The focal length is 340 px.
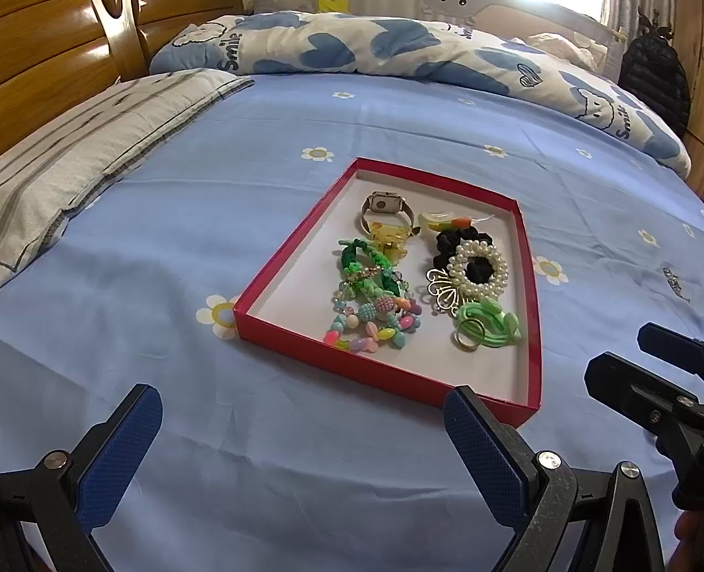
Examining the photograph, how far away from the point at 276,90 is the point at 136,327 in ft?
2.227

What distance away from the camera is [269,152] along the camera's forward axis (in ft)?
1.485

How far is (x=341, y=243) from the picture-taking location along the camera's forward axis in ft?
0.995

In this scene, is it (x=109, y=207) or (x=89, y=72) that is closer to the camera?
(x=109, y=207)

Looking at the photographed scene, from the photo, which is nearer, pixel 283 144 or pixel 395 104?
pixel 283 144

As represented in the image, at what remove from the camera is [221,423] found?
18.2cm

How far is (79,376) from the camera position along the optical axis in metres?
0.180

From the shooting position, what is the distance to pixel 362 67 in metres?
0.804

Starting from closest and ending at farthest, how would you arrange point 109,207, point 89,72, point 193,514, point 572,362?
point 193,514
point 572,362
point 109,207
point 89,72

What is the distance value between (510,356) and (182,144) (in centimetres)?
54.5

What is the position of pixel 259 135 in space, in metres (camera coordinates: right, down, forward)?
(-0.145, -0.249, 0.500)

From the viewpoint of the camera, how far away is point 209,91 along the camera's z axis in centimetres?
60.6

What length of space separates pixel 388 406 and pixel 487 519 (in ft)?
0.323

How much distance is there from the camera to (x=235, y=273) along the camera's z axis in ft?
0.907

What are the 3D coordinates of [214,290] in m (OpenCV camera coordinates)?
(-0.111, 0.004, 0.257)

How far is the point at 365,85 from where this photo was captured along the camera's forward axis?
0.741m

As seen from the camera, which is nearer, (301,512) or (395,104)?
(301,512)

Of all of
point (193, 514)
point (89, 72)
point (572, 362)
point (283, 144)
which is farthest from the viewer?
point (89, 72)

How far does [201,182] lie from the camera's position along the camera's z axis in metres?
0.388

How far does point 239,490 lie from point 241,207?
0.946ft

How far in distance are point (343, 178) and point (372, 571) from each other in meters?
0.365

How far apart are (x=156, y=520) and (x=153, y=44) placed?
1260 millimetres

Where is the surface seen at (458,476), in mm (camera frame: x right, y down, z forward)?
(67, 112, 171)
